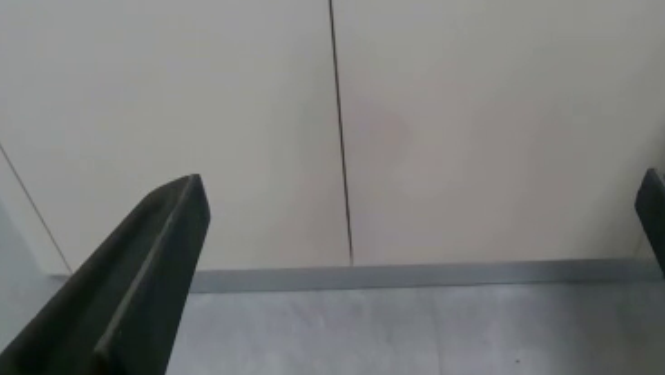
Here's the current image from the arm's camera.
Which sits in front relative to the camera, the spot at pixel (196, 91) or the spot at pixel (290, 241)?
the spot at pixel (196, 91)
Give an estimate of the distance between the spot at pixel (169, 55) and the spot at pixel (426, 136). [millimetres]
approx. 302 mm
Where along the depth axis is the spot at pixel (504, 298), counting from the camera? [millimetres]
approx. 920 mm
